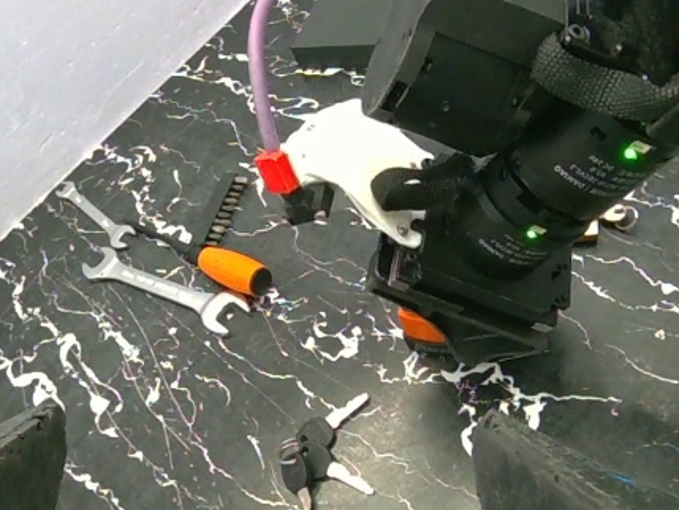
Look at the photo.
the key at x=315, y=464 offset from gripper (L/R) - right 26 mm
